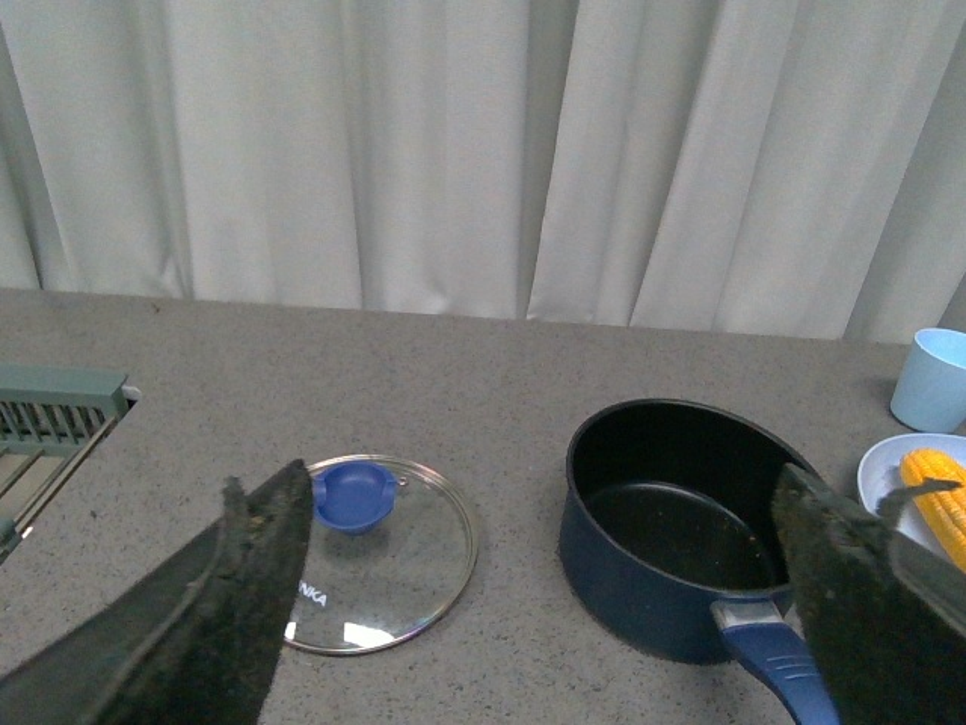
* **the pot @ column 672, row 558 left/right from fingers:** 127 millimetres right
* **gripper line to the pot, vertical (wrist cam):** 265 millimetres down
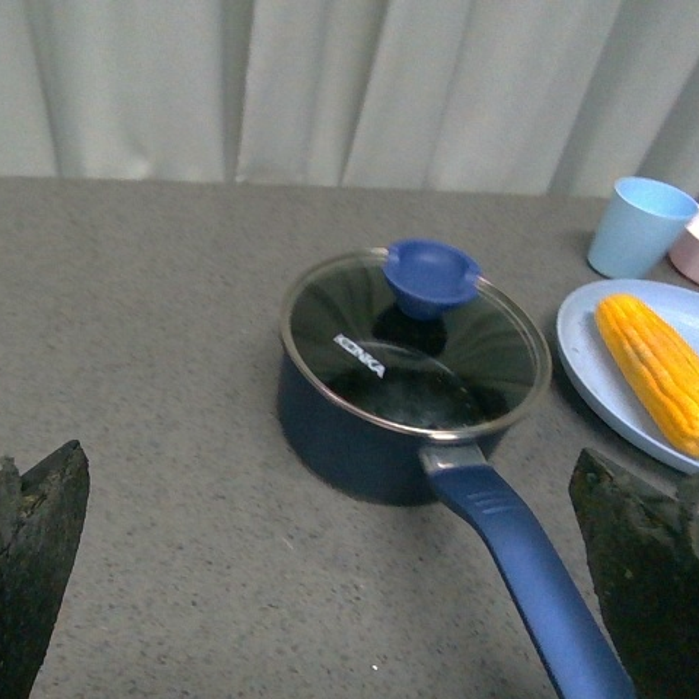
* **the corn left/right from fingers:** 275 millimetres right
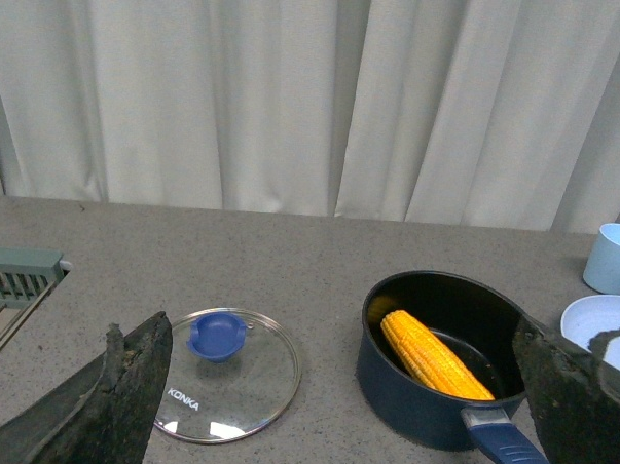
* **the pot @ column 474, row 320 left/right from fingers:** 180 millimetres right
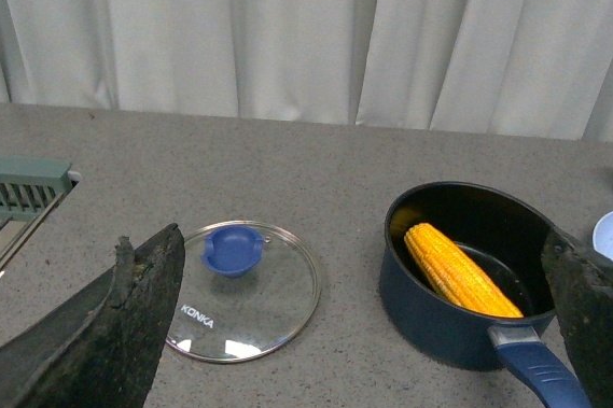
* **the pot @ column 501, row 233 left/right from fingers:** 180 millimetres right
